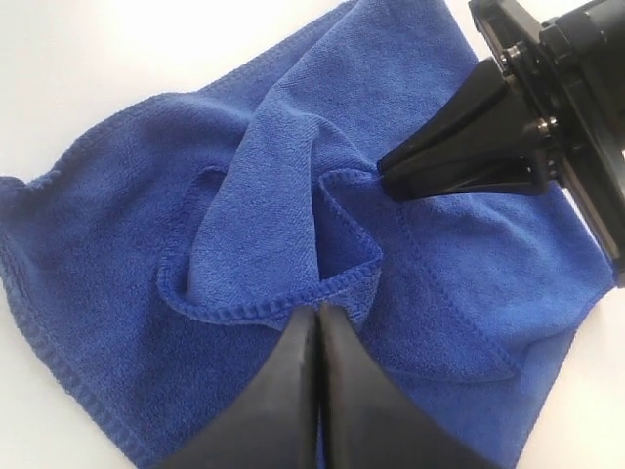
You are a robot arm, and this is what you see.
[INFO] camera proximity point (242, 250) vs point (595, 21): Point (595, 21).
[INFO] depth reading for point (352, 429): 0.068 m.
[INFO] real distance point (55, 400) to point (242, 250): 0.086 m.
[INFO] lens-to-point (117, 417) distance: 0.177 m.
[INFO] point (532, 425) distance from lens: 0.284 m.
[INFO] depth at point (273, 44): 0.281 m.
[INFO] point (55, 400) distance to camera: 0.178 m.
